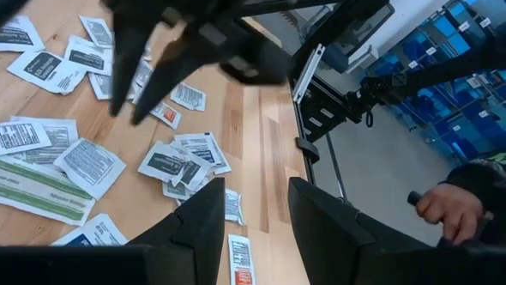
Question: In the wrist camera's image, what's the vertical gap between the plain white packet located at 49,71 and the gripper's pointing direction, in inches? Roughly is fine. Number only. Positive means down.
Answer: -1

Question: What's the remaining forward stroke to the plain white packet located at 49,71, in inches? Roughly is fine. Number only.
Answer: 8

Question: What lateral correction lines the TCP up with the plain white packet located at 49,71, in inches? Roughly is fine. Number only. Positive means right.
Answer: -8

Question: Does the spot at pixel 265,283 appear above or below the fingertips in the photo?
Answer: below

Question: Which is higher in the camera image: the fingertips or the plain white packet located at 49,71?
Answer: the plain white packet located at 49,71

